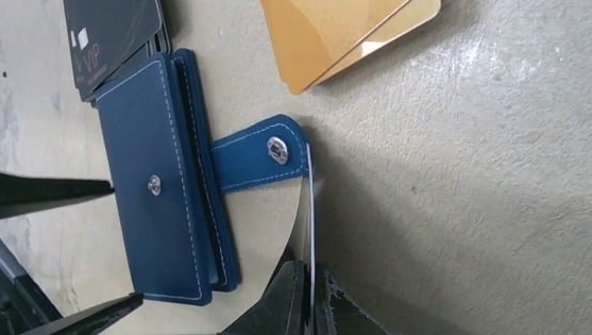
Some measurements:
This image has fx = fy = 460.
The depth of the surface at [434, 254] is 127 millimetres.
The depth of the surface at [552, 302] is 105 millimetres.
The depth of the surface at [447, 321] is 125 millimetres.
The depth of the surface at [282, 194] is 169 millimetres.
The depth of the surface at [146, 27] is 201 millimetres.
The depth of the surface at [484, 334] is 118 millimetres.
